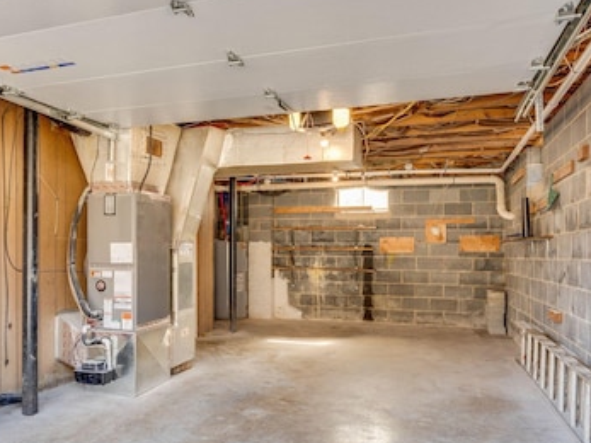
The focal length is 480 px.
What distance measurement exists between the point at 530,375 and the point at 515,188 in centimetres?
284

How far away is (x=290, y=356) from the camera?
5.19 metres

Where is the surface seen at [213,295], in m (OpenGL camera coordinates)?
(-1.32, -1.19, -7.46)

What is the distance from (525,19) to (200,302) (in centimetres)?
537

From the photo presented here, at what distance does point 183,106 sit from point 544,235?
3467 mm

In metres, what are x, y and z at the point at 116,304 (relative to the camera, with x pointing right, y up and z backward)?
(-1.45, -0.67, -3.71)

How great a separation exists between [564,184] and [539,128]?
115 centimetres

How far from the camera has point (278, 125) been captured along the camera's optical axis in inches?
187

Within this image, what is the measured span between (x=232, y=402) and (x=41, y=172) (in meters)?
2.38

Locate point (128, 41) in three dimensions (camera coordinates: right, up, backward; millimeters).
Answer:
(-742, 783, -2127)

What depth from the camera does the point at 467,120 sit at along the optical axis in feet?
14.9

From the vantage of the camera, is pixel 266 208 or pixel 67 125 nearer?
pixel 67 125

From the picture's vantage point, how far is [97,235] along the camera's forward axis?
3813mm

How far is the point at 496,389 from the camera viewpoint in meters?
4.11

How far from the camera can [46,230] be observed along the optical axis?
12.3 ft

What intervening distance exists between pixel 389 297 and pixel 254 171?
3.71 meters

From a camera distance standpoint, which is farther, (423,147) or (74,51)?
(423,147)

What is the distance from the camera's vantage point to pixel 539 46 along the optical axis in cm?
232

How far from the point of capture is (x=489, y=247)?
7.51 meters

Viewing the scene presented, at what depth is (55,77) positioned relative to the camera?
2605mm

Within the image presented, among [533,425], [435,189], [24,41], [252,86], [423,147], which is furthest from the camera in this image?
[435,189]

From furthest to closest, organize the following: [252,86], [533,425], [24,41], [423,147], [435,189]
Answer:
[435,189], [423,147], [533,425], [252,86], [24,41]

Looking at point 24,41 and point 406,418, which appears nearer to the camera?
point 24,41
